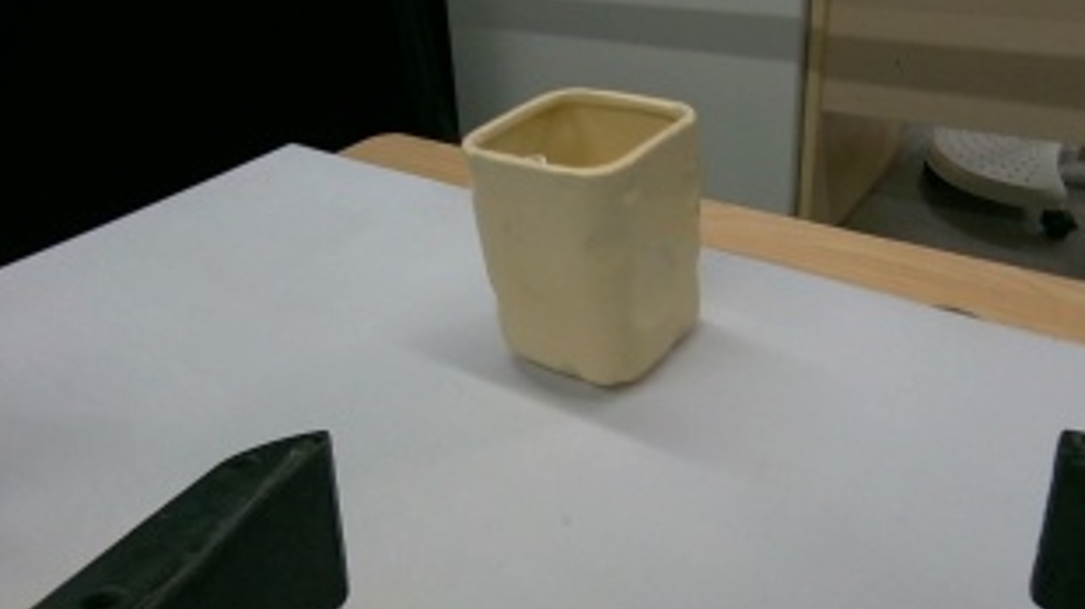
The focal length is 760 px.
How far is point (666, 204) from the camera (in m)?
0.314
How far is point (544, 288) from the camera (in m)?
0.326
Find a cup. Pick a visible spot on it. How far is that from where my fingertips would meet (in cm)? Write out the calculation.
Where the fingertips would meet: at (681, 453), depth ~ 11.2 cm
Cup: at (582, 302), depth ~ 31.7 cm
Ahead = object depth - fingertip depth = 31.7 - 11.2 = 20.5 cm
Right of the fingertips ~ -2.5 cm
Down from the fingertips ~ -5.1 cm
Distance = sqrt(ahead**2 + right**2 + down**2) = sqrt(20.5**2 + (-2.5)**2 + (-5.1)**2) = 21.3 cm
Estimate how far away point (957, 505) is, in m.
0.285
